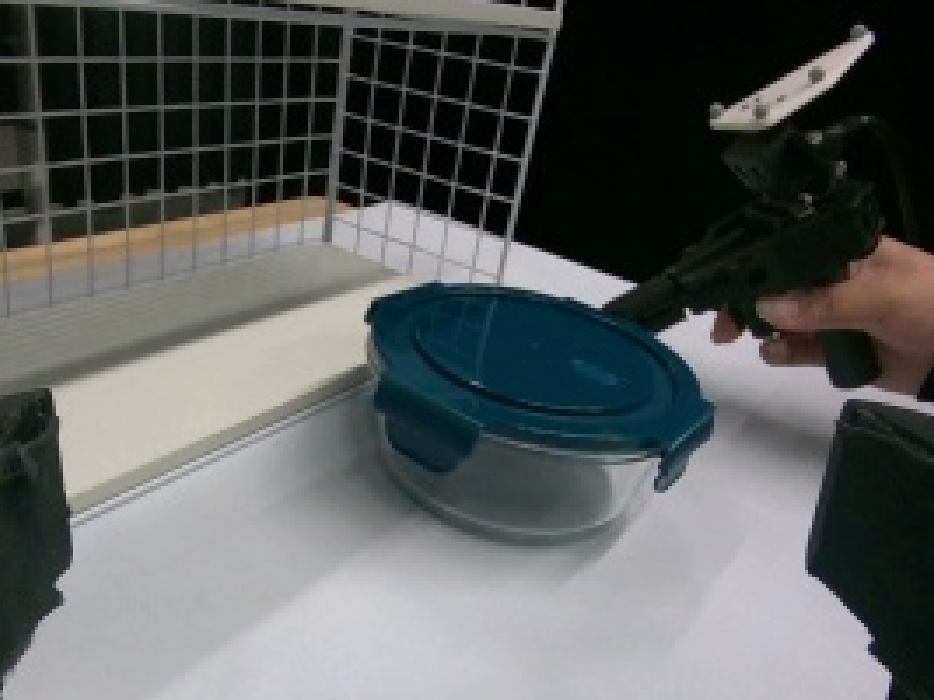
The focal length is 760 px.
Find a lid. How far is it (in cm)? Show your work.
Position in the image: (505, 362)
Endpoints: (378, 372), (702, 397)
Span in pixels = sqrt((702 - 378)^2 + (397 - 372)^2) = 325 px
Real span ≈ 14.8 cm
Depth = focal length * real span / span in pixels = 760 * 14.8 / 325 = 34.6 cm
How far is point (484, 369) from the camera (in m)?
0.325
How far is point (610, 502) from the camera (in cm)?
32.6
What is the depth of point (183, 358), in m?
0.402
